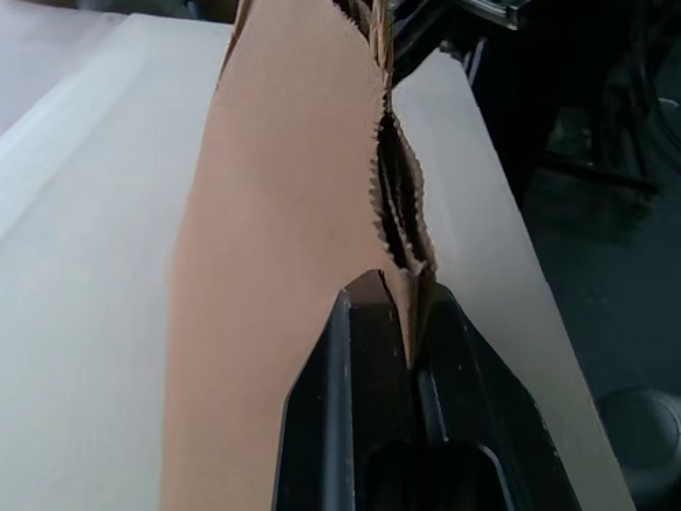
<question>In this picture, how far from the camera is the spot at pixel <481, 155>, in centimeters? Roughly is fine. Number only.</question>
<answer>40</answer>
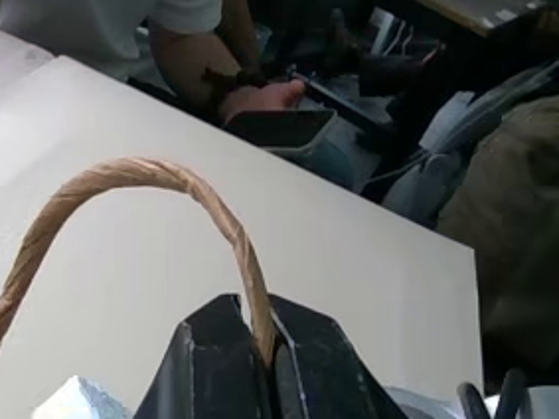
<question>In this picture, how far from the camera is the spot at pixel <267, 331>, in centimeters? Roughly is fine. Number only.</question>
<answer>8</answer>
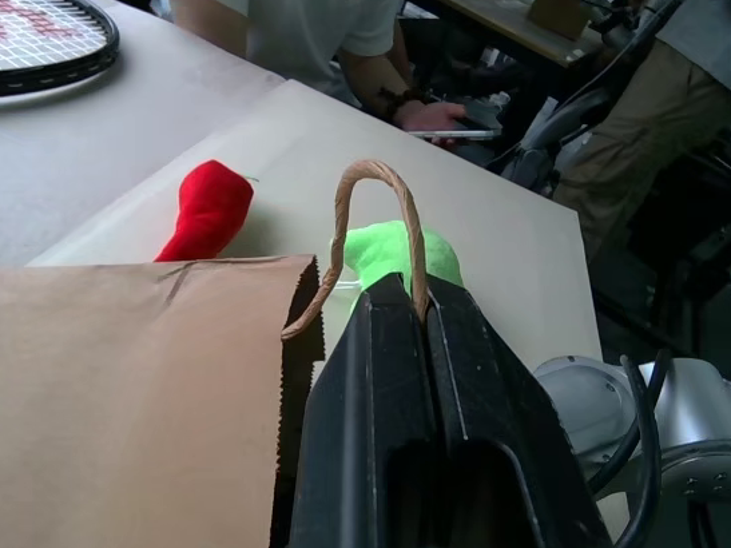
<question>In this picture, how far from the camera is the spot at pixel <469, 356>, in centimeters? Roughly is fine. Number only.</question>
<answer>7</answer>
